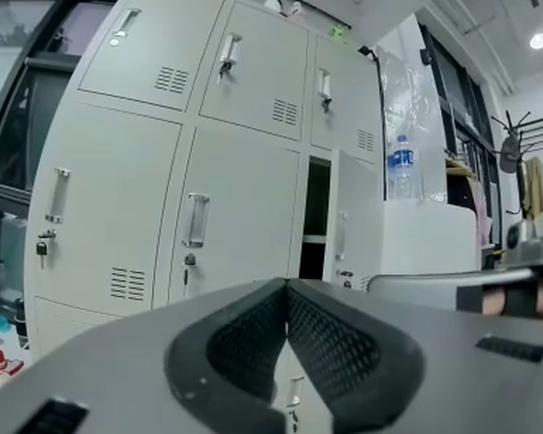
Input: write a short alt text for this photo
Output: a gripper's view looking up at a bank of pale metal lockers in an indoor room.
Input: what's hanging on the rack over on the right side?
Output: a dark cap and some tan clothing
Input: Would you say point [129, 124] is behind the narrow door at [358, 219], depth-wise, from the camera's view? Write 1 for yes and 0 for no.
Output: 0
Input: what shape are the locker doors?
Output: rectangular
